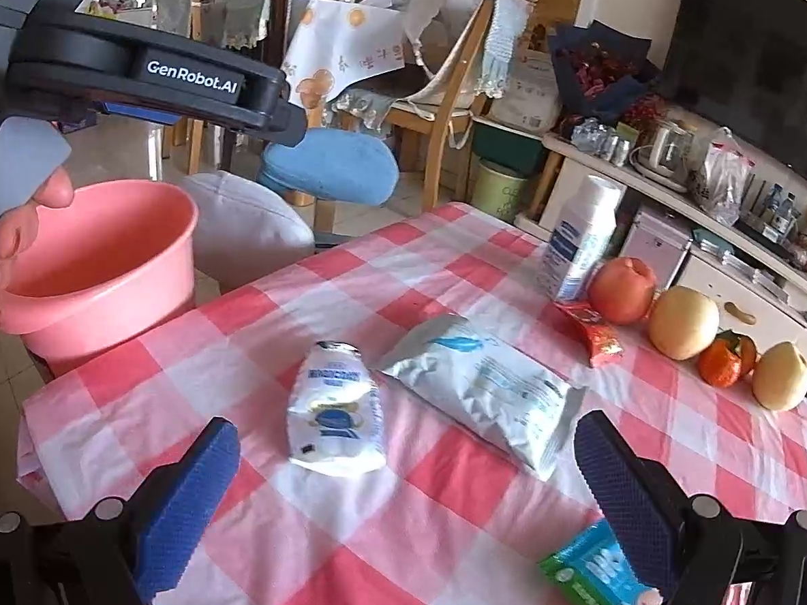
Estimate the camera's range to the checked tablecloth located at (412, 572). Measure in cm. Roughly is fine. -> 18 centimeters, roughly.
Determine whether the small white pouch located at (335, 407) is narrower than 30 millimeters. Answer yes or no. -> no
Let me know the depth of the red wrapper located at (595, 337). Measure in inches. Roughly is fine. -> I'd estimate 14 inches.
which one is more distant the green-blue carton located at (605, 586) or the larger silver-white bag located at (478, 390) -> The larger silver-white bag is more distant.
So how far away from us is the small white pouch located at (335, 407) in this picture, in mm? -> Around 248 millimeters.
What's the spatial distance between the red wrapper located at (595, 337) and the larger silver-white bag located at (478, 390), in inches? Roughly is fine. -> Roughly 6 inches.
